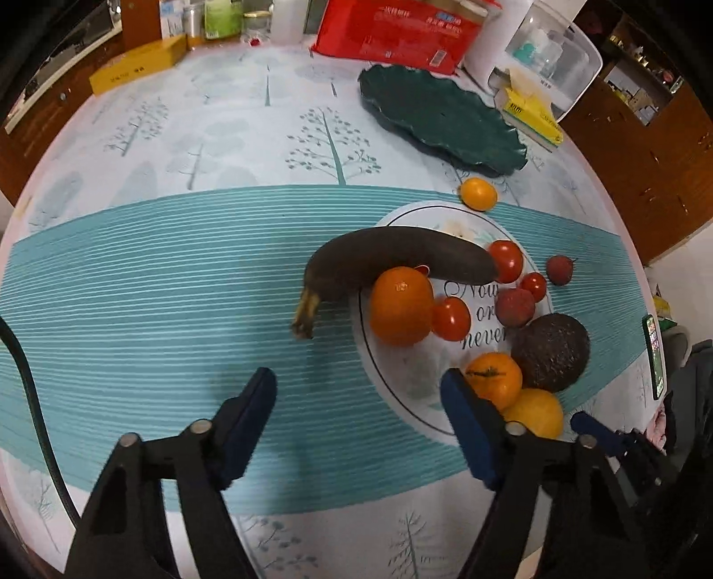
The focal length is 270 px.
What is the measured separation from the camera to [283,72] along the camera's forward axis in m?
0.269

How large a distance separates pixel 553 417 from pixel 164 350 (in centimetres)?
24.8

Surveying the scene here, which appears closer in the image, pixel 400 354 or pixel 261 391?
pixel 261 391

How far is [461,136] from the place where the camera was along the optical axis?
10.86 inches

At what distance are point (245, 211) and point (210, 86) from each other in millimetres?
243

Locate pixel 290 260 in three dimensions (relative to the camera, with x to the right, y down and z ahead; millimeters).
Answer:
(-43, -27, 177)

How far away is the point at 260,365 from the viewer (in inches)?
5.92

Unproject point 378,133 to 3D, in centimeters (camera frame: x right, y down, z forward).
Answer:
(2.4, -17.5, 24.7)

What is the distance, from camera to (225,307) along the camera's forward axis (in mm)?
157

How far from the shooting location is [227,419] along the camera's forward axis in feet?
0.242

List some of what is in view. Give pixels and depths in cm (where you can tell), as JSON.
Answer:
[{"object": "banana", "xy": [392, 256], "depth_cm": 15.9}, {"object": "phone", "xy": [655, 356]}, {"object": "orange", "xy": [401, 305], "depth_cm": 14.0}]

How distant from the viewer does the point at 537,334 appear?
15.5cm

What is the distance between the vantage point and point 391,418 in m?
0.156

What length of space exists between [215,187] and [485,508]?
1.063 ft

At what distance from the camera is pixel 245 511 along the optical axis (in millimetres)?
117

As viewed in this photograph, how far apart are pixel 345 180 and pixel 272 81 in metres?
0.210

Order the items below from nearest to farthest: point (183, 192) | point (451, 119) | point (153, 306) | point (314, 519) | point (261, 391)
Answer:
1. point (261, 391)
2. point (314, 519)
3. point (153, 306)
4. point (183, 192)
5. point (451, 119)

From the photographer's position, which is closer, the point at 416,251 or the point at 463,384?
the point at 463,384
